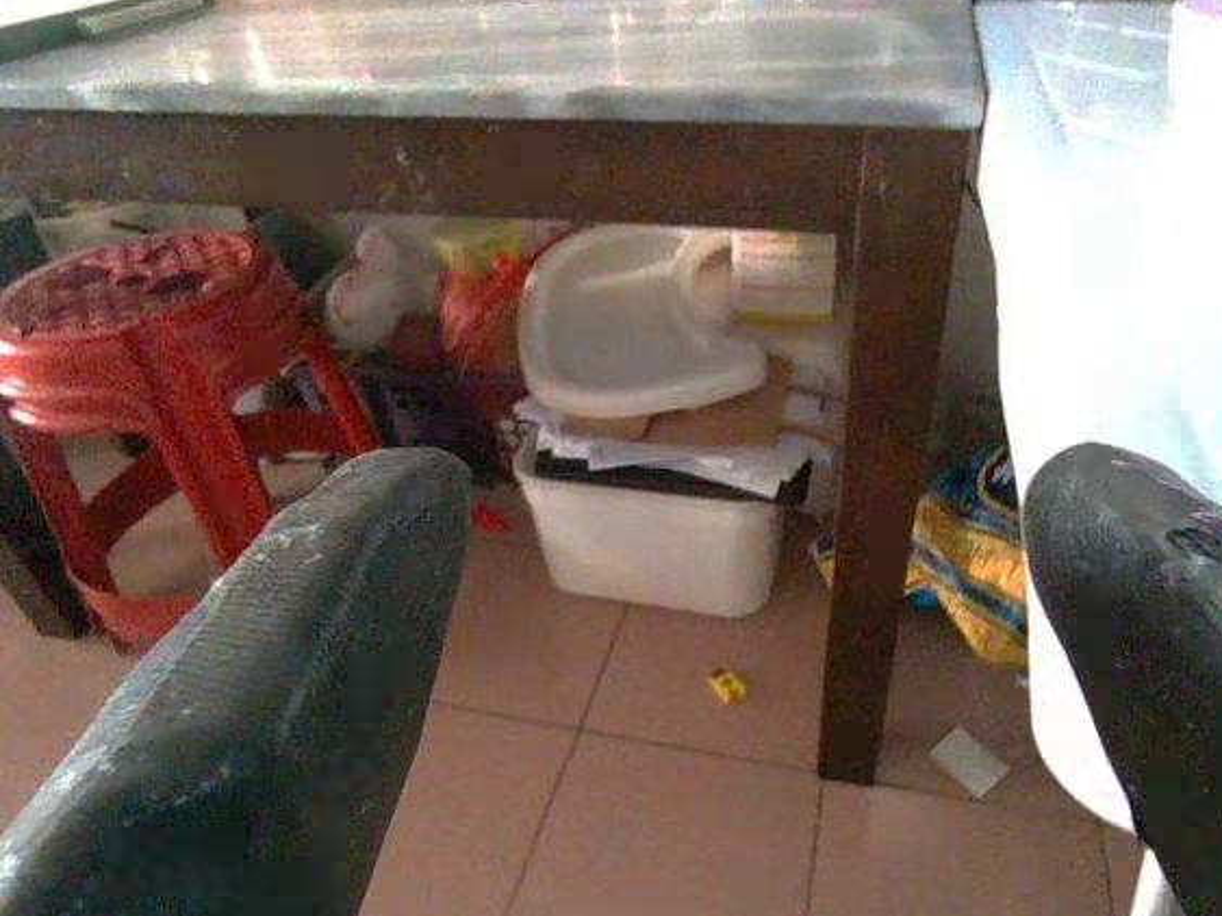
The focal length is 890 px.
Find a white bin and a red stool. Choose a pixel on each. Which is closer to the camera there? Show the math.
White bin: at (624, 543), depth: about 106.6 cm
Red stool: at (146, 335), depth: about 85.1 cm
Compare the depths: 85.1 < 106.6
Closer to the camera: red stool
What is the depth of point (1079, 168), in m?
0.37
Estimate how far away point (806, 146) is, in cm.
52.9
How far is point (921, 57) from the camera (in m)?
0.56
